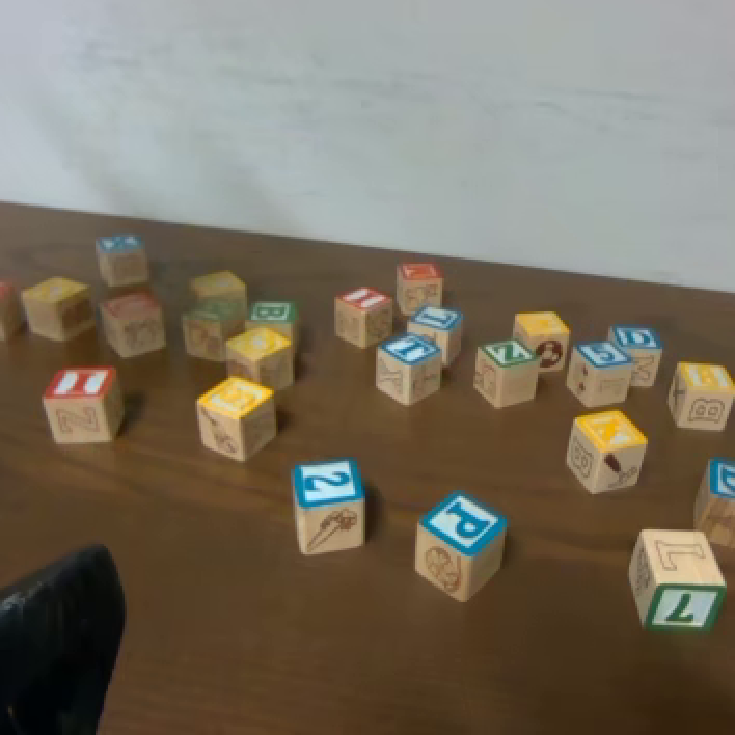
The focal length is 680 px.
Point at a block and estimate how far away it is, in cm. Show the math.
Location: (464, 528)
Opposite edges: (434, 582), (485, 506)
Size in the image = sqrt((485 - 434)^2 + (582 - 506)^2) = 92 px
Physical size ≈ 4.1 cm
Distance from the camera = focal length * physical size / size in the image = 680 * 4.1 / 92 = 30.3 cm
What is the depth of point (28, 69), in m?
0.596
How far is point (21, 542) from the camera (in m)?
0.307
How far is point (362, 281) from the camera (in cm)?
56.6
